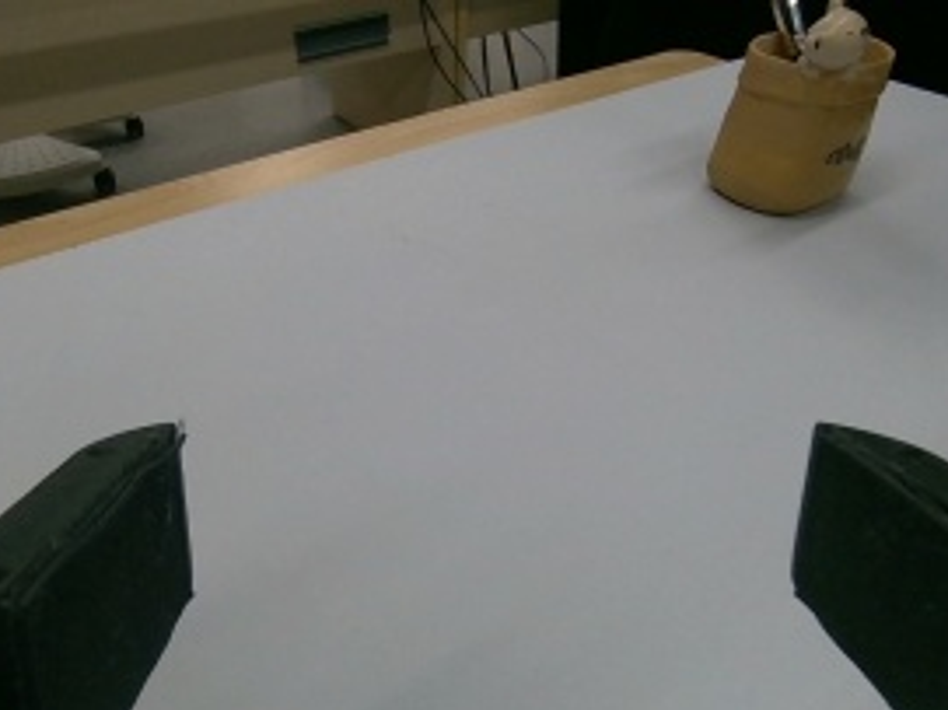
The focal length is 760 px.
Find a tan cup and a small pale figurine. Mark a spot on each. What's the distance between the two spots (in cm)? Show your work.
Tan cup: at (795, 124), depth ≈ 39.2 cm
Small pale figurine: at (830, 43), depth ≈ 35.9 cm
Difference in the image plane ≈ 2.6 cm
Depth difference = 39.2 - 35.9 = 3.3 cm
Total distance = √(difference in the image plane² + depth difference²) = √(2.6² + 3.3²) = 4.2 cm
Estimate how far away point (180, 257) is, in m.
0.403
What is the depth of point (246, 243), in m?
0.412
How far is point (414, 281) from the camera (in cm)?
38.0
